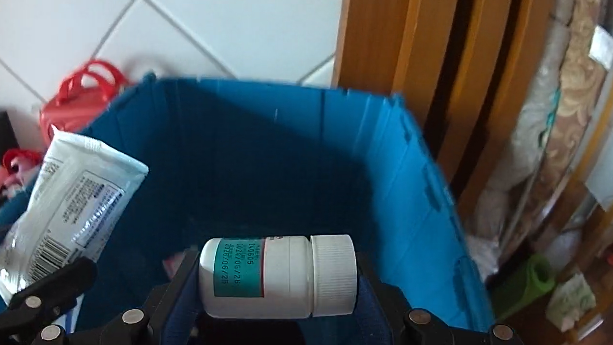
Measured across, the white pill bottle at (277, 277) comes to 3 cm.
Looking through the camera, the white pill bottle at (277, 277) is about 10 cm away.
